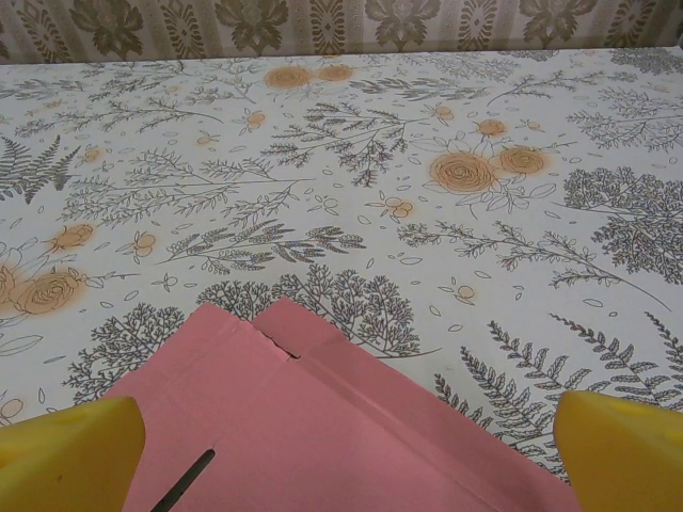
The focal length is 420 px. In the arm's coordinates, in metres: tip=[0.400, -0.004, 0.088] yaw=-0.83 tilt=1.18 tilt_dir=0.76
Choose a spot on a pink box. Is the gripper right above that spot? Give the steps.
Pink box: at (312, 426)
Going straight down, the gripper lands at: (357, 490)
Error right in the image ≈ -0.017 m
Error up in the image ≈ 0.022 m
Image right, in the arm's axes = (cos(yaw), sin(yaw)) = (cos(-0.83), sin(-0.83)) = (0.675, -0.738)
Image up, in the arm's axes = (-sin(yaw), cos(yaw)) = (0.738, 0.675)
Move = error right × image right + error up × image up = -0.017 × (0.675, -0.738) + 0.022 × (0.738, 0.675) = (0.005, 0.027) m
Target = tip + move = (0.400, -0.004) + (0.005, 0.027) = (0.405, 0.023) m
Distance to move = √(0.005² + 0.027²) = 0.027 m
Lined up (within 0.02 m)? 0.027 ≥ 0.02, so no
